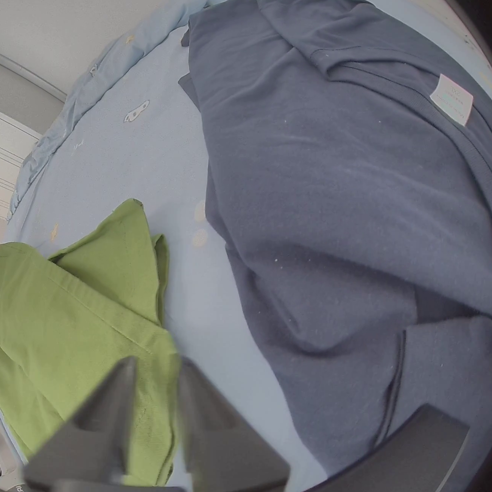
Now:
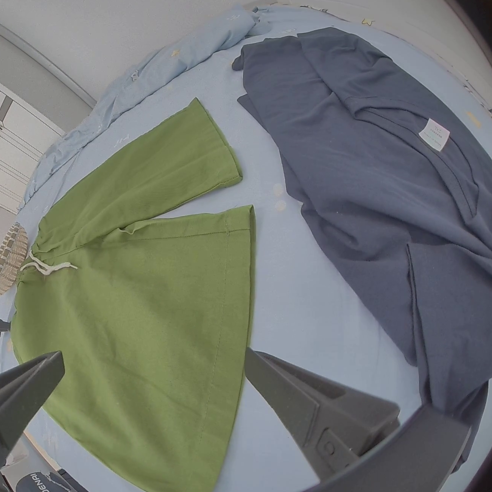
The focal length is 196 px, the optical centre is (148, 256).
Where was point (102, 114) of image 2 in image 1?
[66, 116]
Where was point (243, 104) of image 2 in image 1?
[184, 86]
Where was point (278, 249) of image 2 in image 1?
[189, 308]
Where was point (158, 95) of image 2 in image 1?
[114, 89]
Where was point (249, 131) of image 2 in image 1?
[183, 122]
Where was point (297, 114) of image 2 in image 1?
[240, 87]
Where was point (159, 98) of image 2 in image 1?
[114, 92]
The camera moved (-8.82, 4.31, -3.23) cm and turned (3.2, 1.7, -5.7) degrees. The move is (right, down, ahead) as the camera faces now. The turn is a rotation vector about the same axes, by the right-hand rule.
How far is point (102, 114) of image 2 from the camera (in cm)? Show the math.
Match in image 1: (66, 116)
Lens distortion: too large to triangulate
Depth ≈ 62.4 cm
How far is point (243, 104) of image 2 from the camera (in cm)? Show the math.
Match in image 1: (184, 86)
Lens distortion: too large to triangulate
Depth ≈ 23.0 cm
